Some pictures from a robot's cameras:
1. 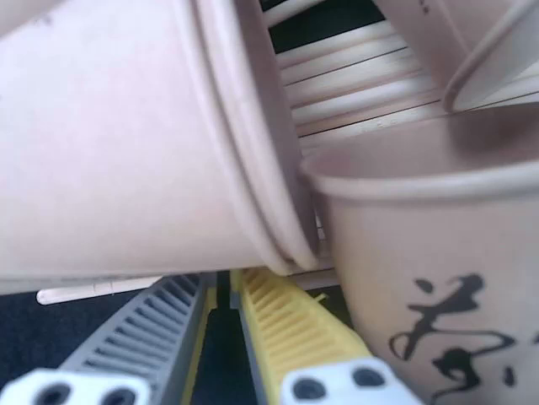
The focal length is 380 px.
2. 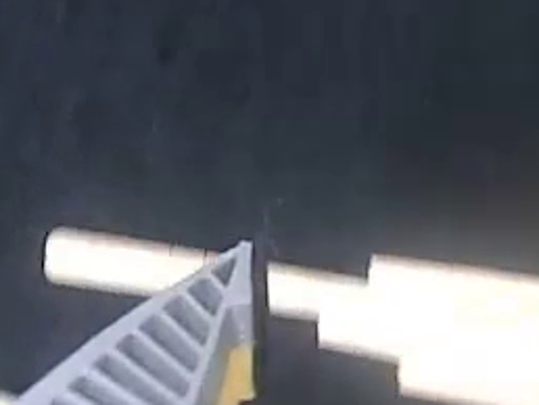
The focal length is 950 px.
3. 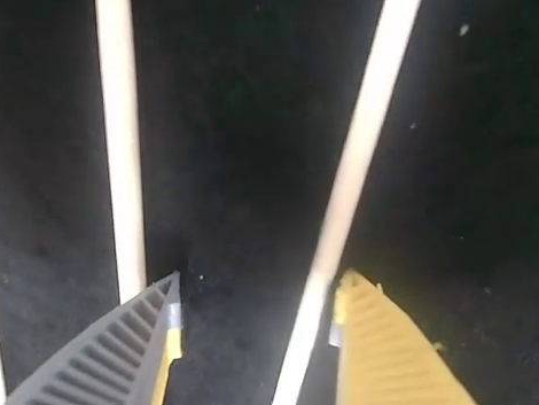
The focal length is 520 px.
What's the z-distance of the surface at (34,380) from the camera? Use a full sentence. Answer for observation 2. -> Looking through the camera, the surface at (34,380) is about 172 mm away.
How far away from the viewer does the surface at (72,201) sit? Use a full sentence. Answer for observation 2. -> The camera sees the surface at (72,201) at a depth of 166 mm.
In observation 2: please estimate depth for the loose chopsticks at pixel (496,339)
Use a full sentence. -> The z-distance from the camera to the loose chopsticks at pixel (496,339) is 168 mm.
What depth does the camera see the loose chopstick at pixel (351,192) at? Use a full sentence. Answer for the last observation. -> Seen from the camera, the loose chopstick at pixel (351,192) lies at a depth of 125 mm.
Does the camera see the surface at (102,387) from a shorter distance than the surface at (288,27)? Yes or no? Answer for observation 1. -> yes
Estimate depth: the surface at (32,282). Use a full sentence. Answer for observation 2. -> The surface at (32,282) appears at a camera distance of 169 mm.
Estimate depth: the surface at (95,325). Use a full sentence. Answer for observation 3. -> The range from the camera to the surface at (95,325) is 102 mm.
